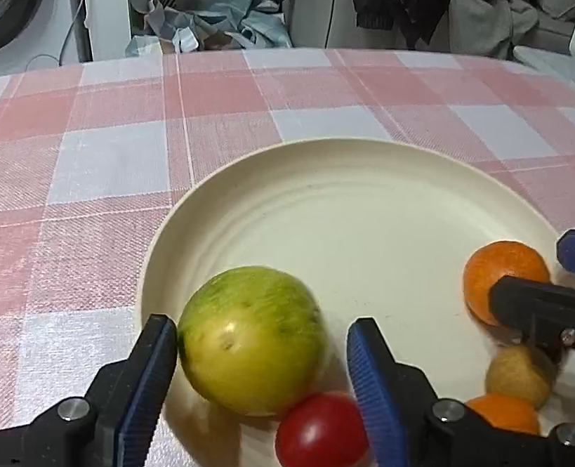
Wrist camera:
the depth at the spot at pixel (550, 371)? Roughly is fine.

Depth: 16 cm.

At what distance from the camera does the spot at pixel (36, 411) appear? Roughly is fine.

Approximately 16 cm.

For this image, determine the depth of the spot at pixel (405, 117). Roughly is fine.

Its depth is about 37 cm.

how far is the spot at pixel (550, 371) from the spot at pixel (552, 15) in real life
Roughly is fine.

It comes to 173 cm.

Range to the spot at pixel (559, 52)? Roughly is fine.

It's 127 cm away.

